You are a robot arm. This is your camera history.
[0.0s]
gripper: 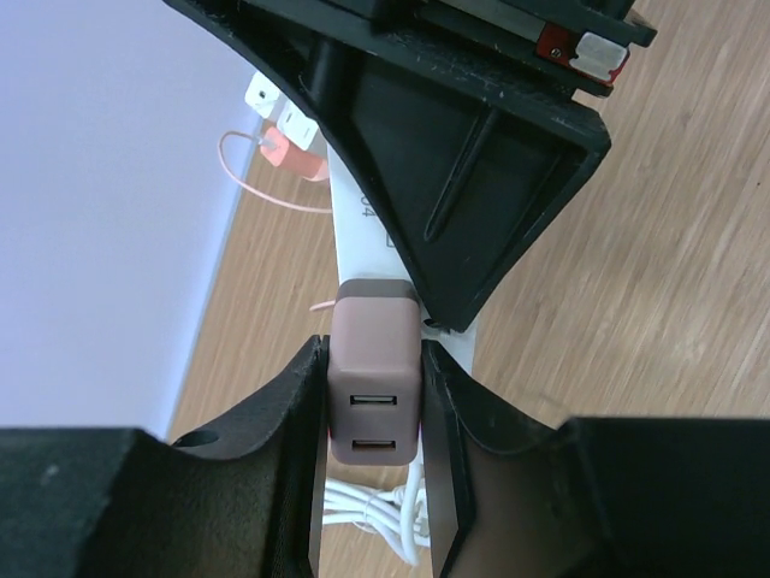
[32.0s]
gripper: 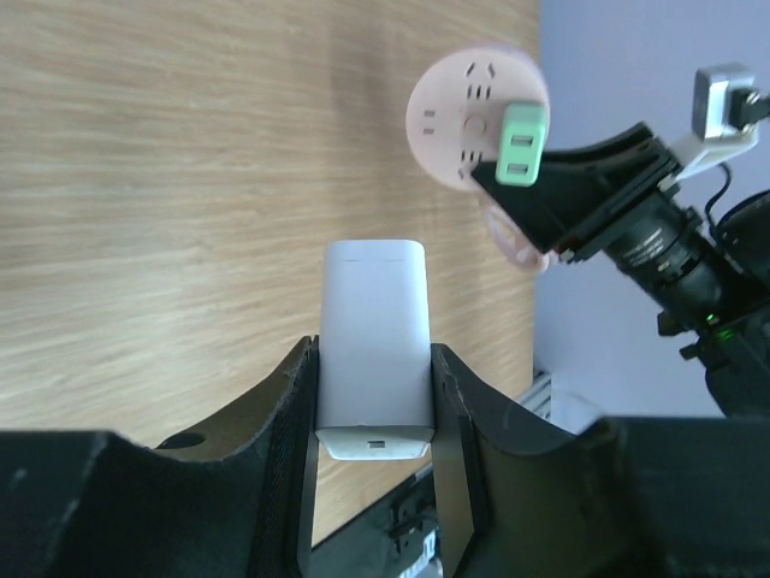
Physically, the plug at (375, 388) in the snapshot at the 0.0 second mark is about 2in in length.
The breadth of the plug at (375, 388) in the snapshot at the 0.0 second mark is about 1in.
